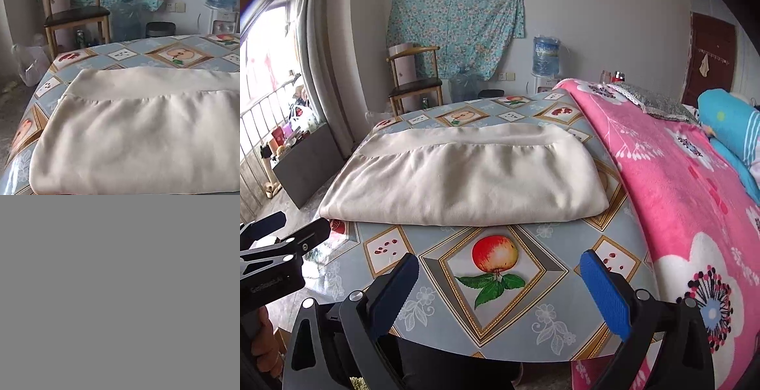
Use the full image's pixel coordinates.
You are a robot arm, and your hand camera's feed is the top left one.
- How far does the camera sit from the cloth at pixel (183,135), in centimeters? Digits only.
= 27.1
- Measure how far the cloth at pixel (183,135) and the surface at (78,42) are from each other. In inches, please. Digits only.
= 70.9
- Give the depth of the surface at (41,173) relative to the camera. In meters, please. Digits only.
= 0.251
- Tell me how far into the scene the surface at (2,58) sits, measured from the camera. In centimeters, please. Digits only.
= 158.8
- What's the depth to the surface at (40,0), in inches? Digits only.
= 69.4
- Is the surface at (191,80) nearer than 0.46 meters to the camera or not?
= Yes.
